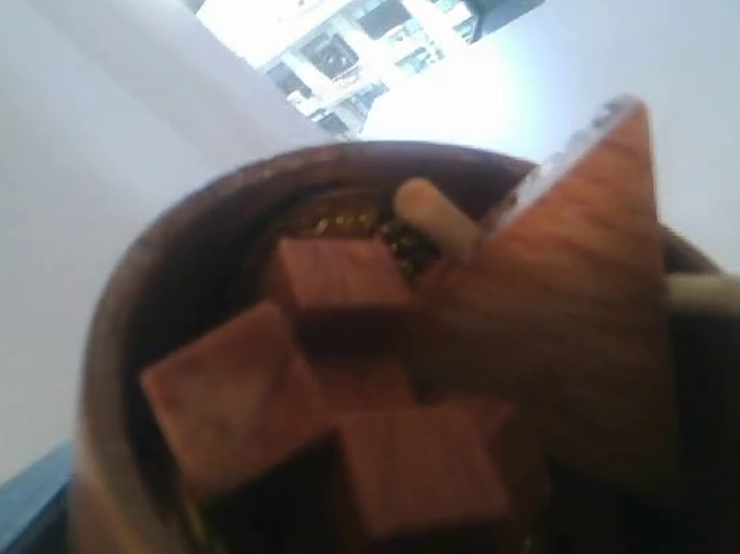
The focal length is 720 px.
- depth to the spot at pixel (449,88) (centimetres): 72.1
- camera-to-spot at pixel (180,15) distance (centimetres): 68.6
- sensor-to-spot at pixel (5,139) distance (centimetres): 53.4
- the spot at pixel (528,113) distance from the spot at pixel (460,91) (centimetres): 13.3
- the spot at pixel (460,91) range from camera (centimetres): 69.5
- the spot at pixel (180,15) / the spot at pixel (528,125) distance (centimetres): 35.4
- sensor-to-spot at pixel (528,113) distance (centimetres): 57.8
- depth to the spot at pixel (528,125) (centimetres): 56.6
